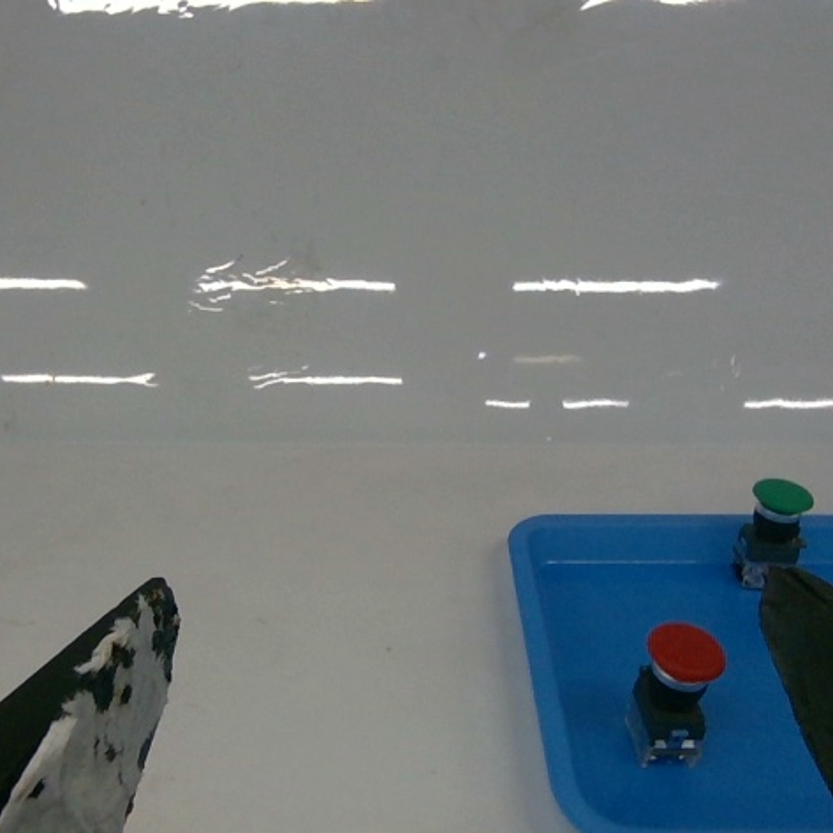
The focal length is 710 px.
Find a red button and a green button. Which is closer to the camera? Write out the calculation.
Red button: pixel (689, 656), depth ≈ 35.7 cm
Green button: pixel (782, 497), depth ≈ 48.6 cm
Comparison: 35.7 < 48.6
Closer: red button
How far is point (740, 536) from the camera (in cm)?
52.0
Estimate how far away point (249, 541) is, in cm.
57.9
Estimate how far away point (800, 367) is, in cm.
71.7
